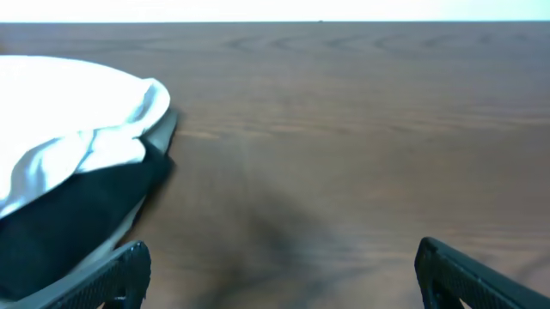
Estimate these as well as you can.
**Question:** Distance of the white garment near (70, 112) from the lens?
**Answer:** about 24.9 centimetres

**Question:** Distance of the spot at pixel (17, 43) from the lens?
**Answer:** about 52.0 centimetres

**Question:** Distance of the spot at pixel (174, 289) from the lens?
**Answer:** about 25.4 centimetres

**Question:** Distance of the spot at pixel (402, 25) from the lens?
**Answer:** about 60.7 centimetres

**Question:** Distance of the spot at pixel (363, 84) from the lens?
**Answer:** about 46.6 centimetres

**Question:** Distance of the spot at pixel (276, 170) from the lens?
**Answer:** about 34.5 centimetres

